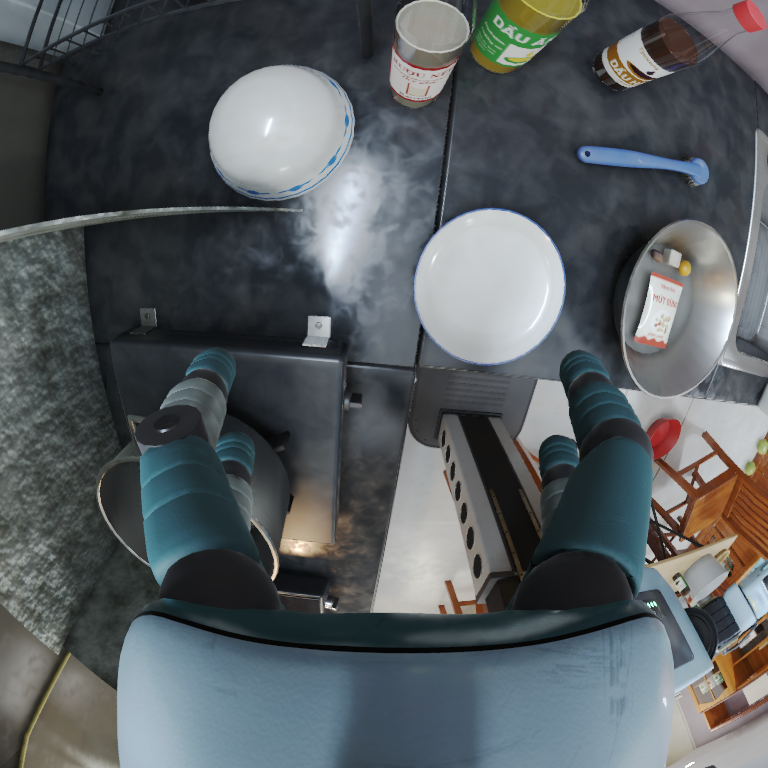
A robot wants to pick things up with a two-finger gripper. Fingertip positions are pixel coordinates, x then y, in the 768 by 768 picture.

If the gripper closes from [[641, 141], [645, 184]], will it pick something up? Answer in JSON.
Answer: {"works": true}

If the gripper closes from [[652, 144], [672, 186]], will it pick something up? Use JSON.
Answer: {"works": true}

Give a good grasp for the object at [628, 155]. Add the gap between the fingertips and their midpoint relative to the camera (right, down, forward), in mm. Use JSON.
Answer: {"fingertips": [[643, 149], [645, 176]], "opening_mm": 41, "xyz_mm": [367, -310, 331]}

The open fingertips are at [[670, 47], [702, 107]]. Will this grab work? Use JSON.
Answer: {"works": false, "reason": "finger_hits_object"}

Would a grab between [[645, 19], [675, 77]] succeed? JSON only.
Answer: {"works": true}

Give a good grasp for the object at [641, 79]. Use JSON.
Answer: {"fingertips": [[642, 17], [682, 79]]}

